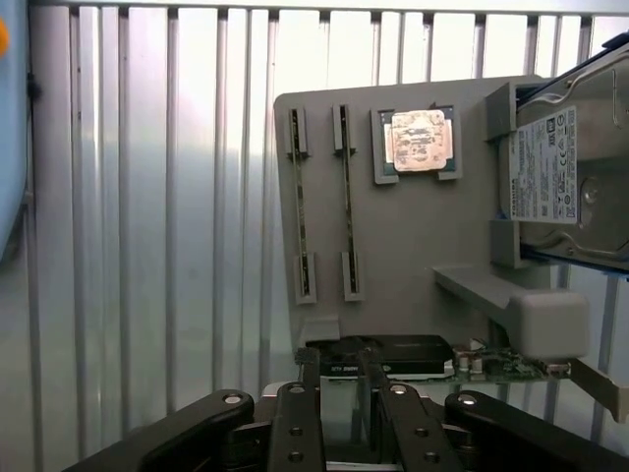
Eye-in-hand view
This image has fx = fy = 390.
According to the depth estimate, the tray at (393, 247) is 11.9 inches from the camera.
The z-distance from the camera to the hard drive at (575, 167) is 7.9 inches.
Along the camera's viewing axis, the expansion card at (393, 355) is 9.6 inches out.
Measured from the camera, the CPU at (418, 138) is 11.1 inches away.
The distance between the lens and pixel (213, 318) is 12.6 inches.
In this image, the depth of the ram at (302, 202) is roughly 11.8 inches.
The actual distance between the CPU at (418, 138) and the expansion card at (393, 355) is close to 6.1 inches.
